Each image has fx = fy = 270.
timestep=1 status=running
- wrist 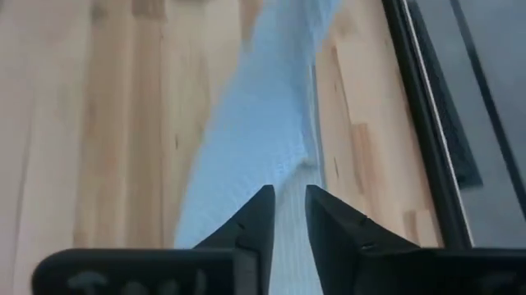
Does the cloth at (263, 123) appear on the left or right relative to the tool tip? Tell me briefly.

With the gripper as reference, the cloth at (263, 123) sits to the left.

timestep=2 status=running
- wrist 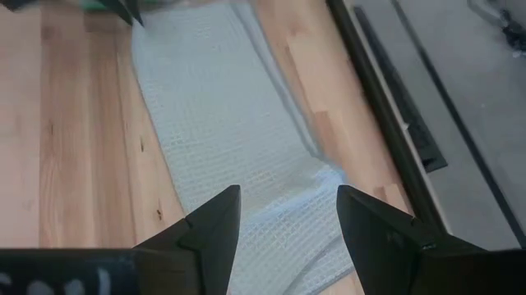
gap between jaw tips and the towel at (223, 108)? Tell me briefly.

The towel at (223, 108) is located 239mm from the end effector's fingertips.

